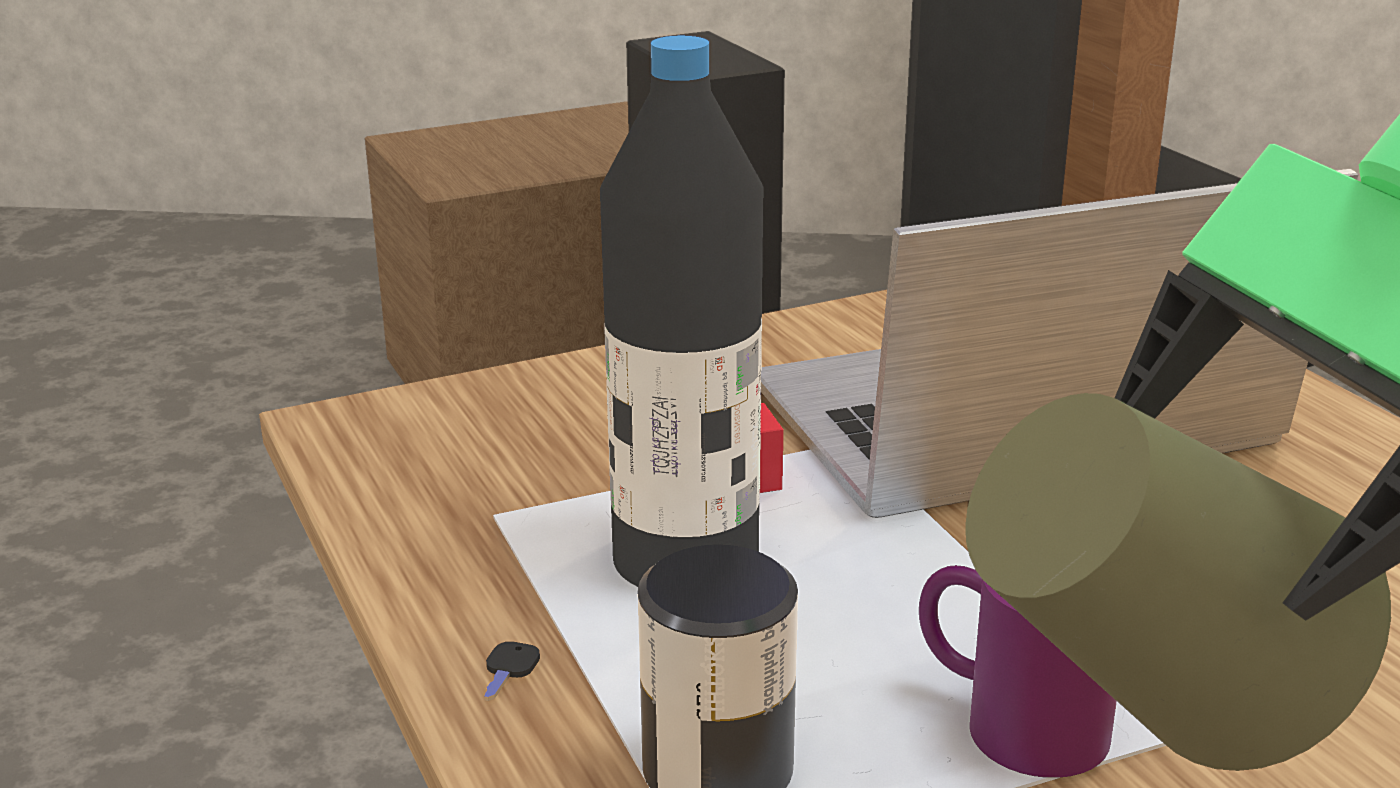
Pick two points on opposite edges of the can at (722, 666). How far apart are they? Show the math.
Actual size ≈ 7.1 cm
Edge pixels: (640, 666), (795, 666)
Size in pixels = 795 - 640 = 155 px
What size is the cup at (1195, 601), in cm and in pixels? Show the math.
Actual size ≈ 12.4 cm
Edge pixels: (974, 488), (1367, 689)
Size in pixels = √((1367 - 974)² + (689 - 488)²) = 441 px
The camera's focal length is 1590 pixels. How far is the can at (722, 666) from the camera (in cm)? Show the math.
Depth = focal length · actual size / size in pixels = 1590 · 7.1 / 155 = 72.8 cm
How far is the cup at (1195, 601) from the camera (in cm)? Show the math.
Depth = focal length · actual size / size in pixels = 1590 · 12.4 / 441 = 44.7 cm
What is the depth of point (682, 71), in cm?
81.3
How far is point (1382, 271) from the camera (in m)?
0.437
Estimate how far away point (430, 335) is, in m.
2.920
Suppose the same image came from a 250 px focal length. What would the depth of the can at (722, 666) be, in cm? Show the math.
Depth = focal length · actual size / size in pixels = 250 · 7.1 / 155 = 11.5 cm
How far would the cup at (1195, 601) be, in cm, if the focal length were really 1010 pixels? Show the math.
Depth = focal length · actual size / size in pixels = 1010 · 12.4 / 441 = 28.4 cm
